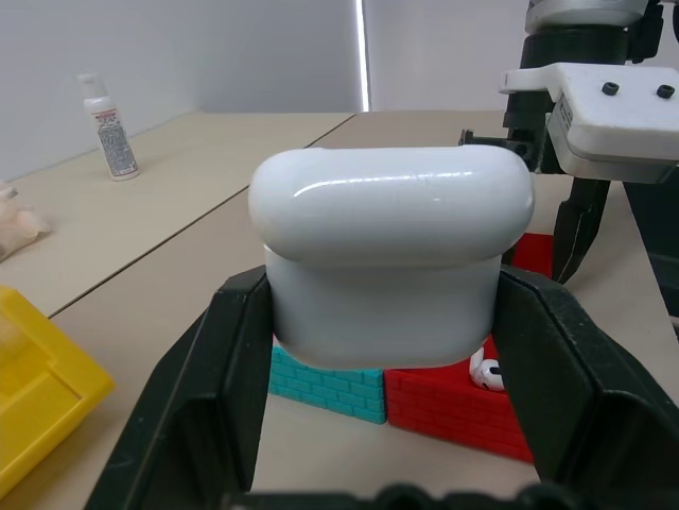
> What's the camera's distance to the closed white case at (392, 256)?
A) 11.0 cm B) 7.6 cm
B) 7.6 cm
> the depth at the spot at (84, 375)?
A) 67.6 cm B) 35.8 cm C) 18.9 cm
C) 18.9 cm
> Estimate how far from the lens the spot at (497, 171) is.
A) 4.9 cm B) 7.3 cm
B) 7.3 cm
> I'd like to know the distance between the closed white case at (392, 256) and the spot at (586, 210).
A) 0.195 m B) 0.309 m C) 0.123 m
A) 0.195 m
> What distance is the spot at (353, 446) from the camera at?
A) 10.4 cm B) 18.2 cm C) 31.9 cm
B) 18.2 cm
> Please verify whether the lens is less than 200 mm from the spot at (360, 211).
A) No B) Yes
B) Yes
